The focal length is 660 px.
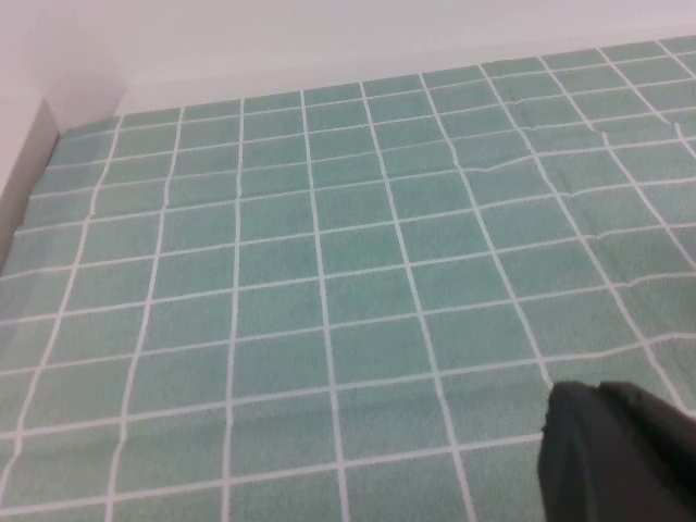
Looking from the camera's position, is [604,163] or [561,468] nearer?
[561,468]

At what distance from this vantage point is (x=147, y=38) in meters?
0.537

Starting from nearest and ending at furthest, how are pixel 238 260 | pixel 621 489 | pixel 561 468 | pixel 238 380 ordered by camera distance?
1. pixel 621 489
2. pixel 561 468
3. pixel 238 380
4. pixel 238 260

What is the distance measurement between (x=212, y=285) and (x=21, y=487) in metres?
0.134

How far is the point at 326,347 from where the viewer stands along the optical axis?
0.317 meters

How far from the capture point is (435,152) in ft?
1.460

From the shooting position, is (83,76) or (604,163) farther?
(83,76)

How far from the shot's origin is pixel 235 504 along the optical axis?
261 millimetres

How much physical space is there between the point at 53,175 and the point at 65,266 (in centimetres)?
11.6

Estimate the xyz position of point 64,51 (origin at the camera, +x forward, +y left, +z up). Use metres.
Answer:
(0.534, 0.222, 0.176)

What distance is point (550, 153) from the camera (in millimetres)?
431

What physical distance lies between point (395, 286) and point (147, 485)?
153 millimetres

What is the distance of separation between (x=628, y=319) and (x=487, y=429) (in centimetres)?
9.4

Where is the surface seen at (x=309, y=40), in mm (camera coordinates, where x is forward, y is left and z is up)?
(549, 27, 190)

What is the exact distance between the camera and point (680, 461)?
0.087m

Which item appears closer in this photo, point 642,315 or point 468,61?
point 642,315

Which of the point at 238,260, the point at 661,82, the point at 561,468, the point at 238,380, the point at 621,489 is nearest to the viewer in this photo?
the point at 621,489

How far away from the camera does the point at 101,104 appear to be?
0.570 metres

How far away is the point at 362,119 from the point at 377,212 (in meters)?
0.124

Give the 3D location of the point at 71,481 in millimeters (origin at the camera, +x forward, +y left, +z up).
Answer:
(276, 112, -88)

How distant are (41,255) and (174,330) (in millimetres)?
120

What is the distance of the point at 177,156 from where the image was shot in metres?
0.478

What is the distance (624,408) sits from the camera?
10.1 centimetres
